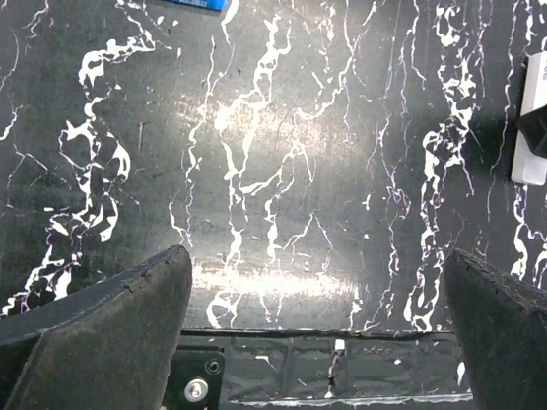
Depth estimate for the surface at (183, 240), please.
About 37.7 centimetres.
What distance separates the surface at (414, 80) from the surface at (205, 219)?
About 25.1 centimetres.
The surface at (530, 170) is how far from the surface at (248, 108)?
About 33.7 centimetres.
